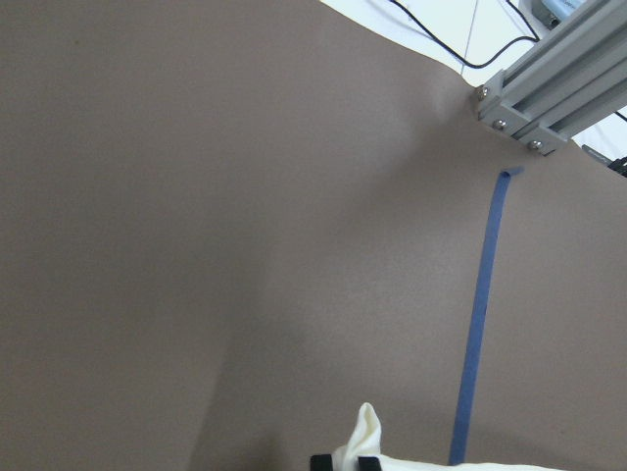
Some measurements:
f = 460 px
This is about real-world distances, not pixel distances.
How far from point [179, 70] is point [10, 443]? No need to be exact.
Approx. 20 cm.
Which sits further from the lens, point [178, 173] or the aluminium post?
The aluminium post.
